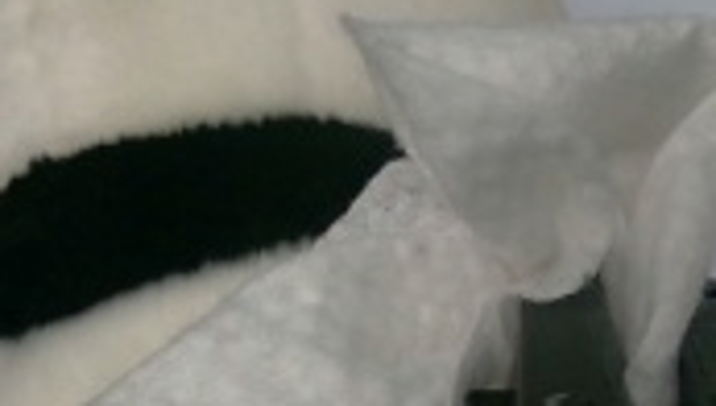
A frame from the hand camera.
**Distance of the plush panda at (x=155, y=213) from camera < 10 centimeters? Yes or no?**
No

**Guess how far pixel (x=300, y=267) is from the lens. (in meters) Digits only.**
0.125

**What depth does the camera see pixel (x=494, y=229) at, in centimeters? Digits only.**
12.5

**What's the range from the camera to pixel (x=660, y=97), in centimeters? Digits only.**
12.1

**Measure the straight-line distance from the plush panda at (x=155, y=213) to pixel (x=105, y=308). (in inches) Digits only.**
0.6

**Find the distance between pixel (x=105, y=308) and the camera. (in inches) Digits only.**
5.6

